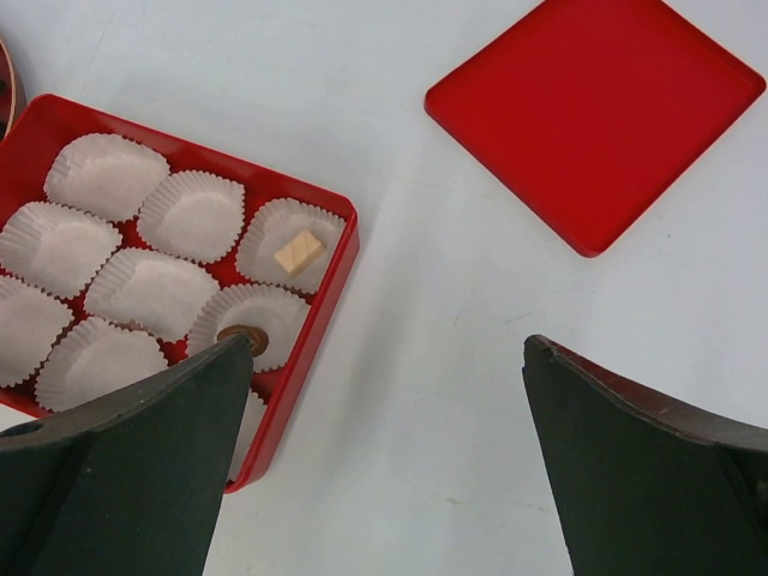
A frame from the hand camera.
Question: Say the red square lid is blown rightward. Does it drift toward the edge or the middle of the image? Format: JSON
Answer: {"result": "the edge"}

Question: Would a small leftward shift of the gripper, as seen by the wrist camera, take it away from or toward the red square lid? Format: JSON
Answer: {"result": "away from"}

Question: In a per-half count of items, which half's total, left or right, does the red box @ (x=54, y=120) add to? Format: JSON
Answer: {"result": "left"}

